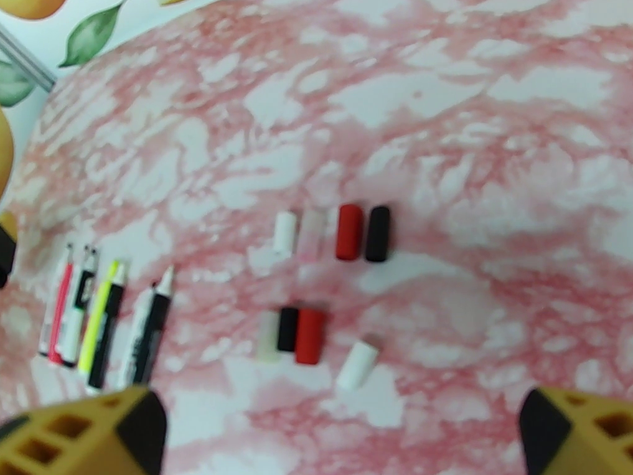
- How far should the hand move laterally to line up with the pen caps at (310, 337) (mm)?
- 23 mm to the left.
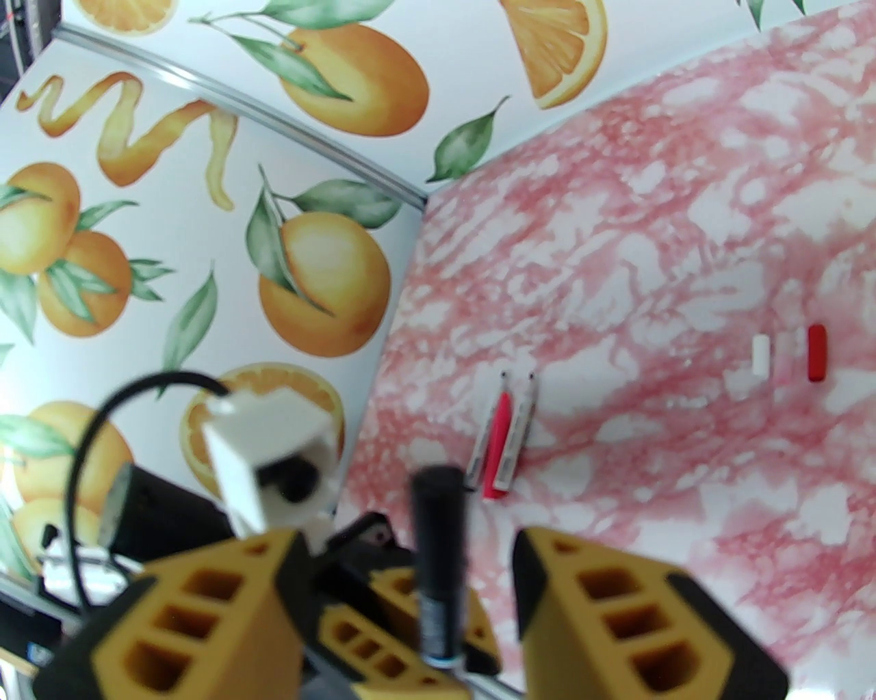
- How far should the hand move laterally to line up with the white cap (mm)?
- 248 mm to the right.
